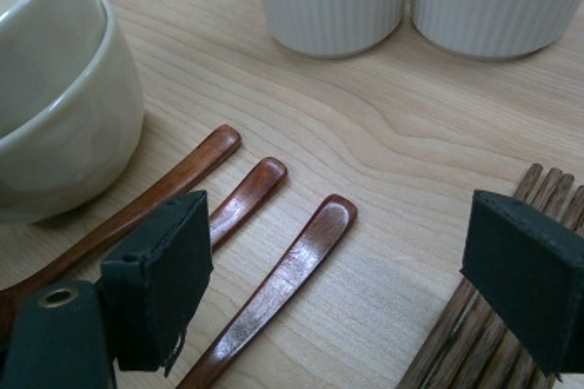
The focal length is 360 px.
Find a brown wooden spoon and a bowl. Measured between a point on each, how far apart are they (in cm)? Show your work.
Brown wooden spoon: pixel (332, 219), depth ≈ 14.9 cm
Bowl: pixel (27, 177), depth ≈ 13.1 cm
Gap across the image ≈ 11.4 cm
Depth gap = 14.9 - 13.1 = 1.8 cm
Straight-line distance = √(gap across the image² + depth gap²) = √(11.4² + 1.8²) = 11.5 cm
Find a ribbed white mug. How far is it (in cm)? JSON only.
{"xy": [489, 24], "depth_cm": 17.3}
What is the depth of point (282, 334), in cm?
13.4
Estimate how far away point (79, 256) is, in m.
0.16
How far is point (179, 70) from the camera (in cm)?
22.9
